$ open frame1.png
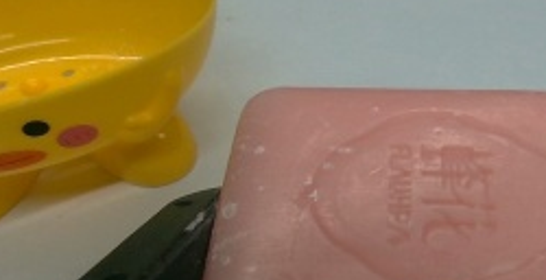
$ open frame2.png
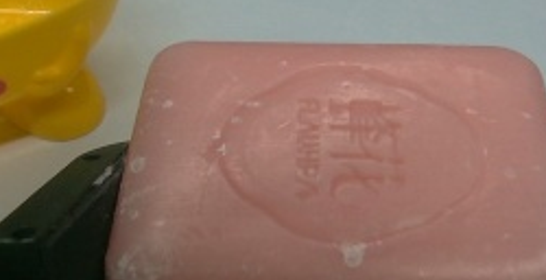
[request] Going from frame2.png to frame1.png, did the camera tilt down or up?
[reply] Up.
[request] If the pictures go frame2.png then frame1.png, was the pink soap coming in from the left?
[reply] Yes.
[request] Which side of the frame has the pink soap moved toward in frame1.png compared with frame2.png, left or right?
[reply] Right.
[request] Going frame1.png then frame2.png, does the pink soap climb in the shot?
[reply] Yes.
